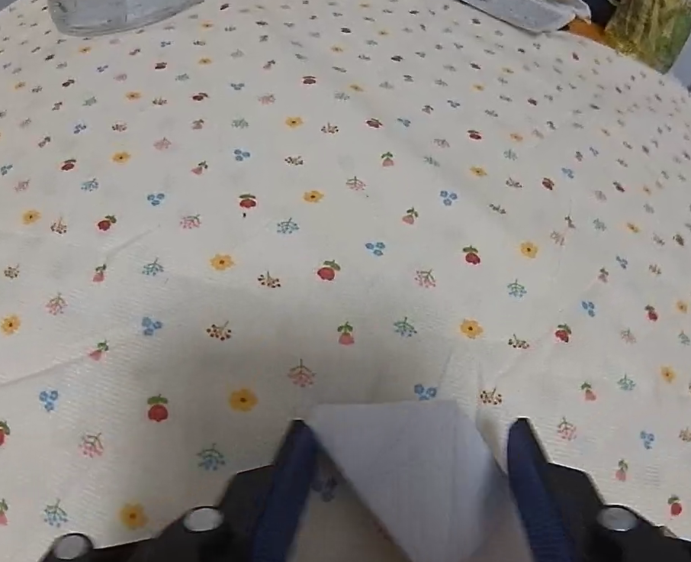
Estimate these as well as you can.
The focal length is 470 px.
From the viewpoint of this photo, the spot at (107, 214) is 16.3 cm away.
Along the optical axis, the spot at (439, 227) is offset behind the spot at (560, 423) by 4.3 cm.
The distance of the spot at (583, 152) from the spot at (242, 258) is about 19.9 cm.
Between the spot at (596, 177) and the spot at (75, 132), the one closer to the camera is the spot at (75, 132).
Straight-line distance, the spot at (439, 227) to the spot at (560, 423): 8.7 cm.
The depth at the spot at (242, 258) is 15.9 cm.
